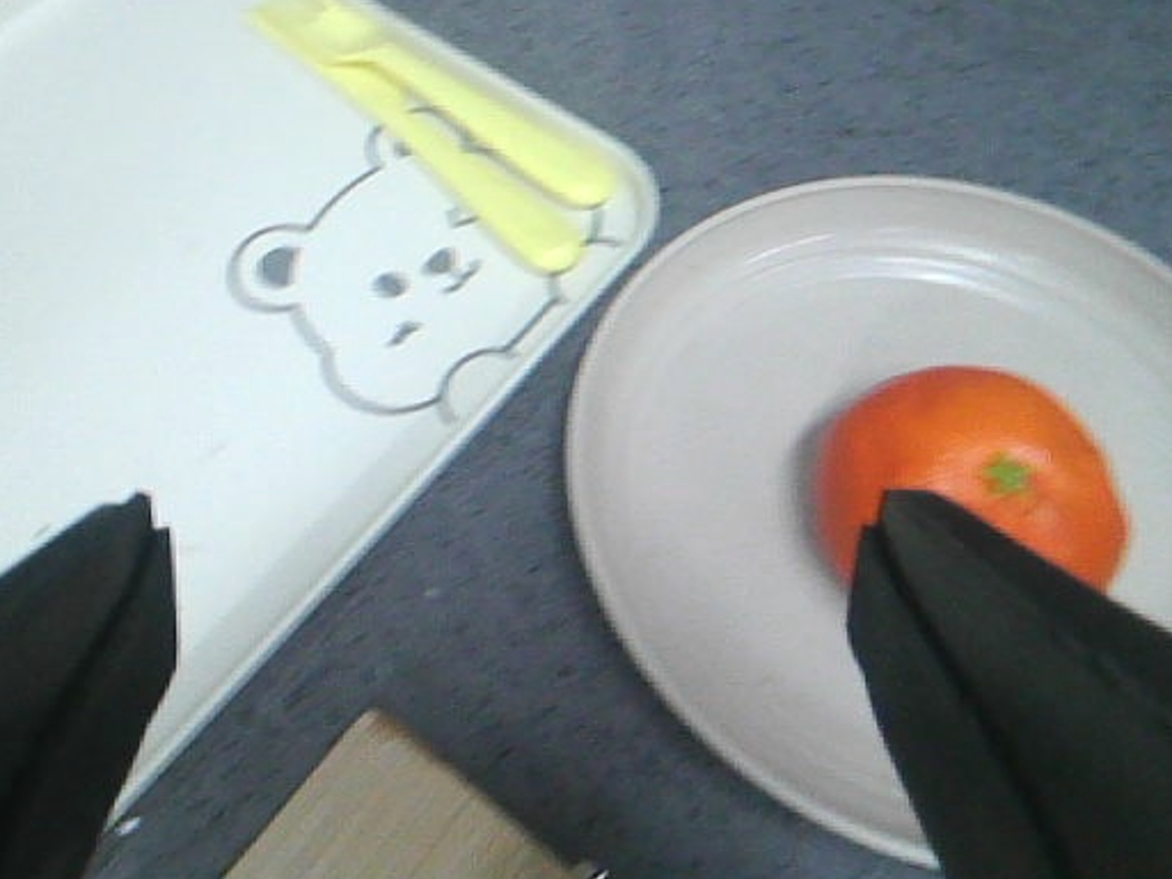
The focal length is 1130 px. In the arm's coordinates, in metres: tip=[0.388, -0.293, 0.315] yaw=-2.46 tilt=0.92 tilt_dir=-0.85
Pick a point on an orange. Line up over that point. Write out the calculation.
Orange: at (980, 438)
Going straight down, the gripper lands at: (505, 855)
Error right in the image ≈ 0.113 m
Error up in the image ≈ 0.089 m
Image right, in the arm's axes = (cos(yaw), sin(yaw)) = (cos(-2.46), sin(-2.46)) = (-0.777, -0.630)
Image up, in the arm's axes = (-sin(yaw), cos(yaw)) = (0.630, -0.777)
Move = error right * image right + error up * image up = 0.113 * (-0.777, -0.630) + 0.089 * (0.630, -0.777) = (-0.032, -0.140) m
Target = tip + move = (0.388, -0.293) + (-0.032, -0.140) = (0.356, -0.433) m
Length of the move = sqrt((-0.032)^2 + (-0.140)^2) = 0.144 m
Lined up before moving (within 0.02 m)? 0.144 >= 0.02, so no
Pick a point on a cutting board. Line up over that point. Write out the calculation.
Cutting board: at (385, 827)
Going straight down, the gripper lands at: (505, 855)
Error right in the image ≈ -0.028 m
Error up in the image ≈ 0.005 m
Image right, in the arm's axes = (cos(yaw), sin(yaw)) = (cos(-2.46), sin(-2.46)) = (-0.777, -0.630)
Image up, in the arm's axes = (-sin(yaw), cos(yaw)) = (0.630, -0.777)
Move = error right * image right + error up * image up = -0.028 * (-0.777, -0.630) + 0.005 * (0.630, -0.777) = (0.025, 0.014) m
Target = tip + move = (0.388, -0.293) + (0.025, 0.014) = (0.413, -0.279) m
Length of the move = sqrt(0.025^2 + 0.014^2) = 0.029 m
Lined up before moving (within 0.02 m)? 0.029 >= 0.02, so no
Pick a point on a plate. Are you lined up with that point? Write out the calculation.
Plate: at (818, 289)
Going straight down, the gripper lands at: (505, 855)
Error right in the image ≈ 0.093 m
Error up in the image ≈ 0.159 m
Image right, in the arm's axes = (cos(yaw), sin(yaw)) = (cos(-2.46), sin(-2.46)) = (-0.777, -0.630)
Image up, in the arm's axes = (-sin(yaw), cos(yaw)) = (0.630, -0.777)
Move = error right * image right + error up * image up = 0.093 * (-0.777, -0.630) + 0.159 * (0.630, -0.777) = (0.028, -0.182) m
Target = tip + move = (0.388, -0.293) + (0.028, -0.182) = (0.416, -0.475) m
Length of the move = sqrt(0.028^2 + (-0.182)^2) = 0.184 m
Lined up (within 0.02 m)? 0.184 >= 0.02, so no
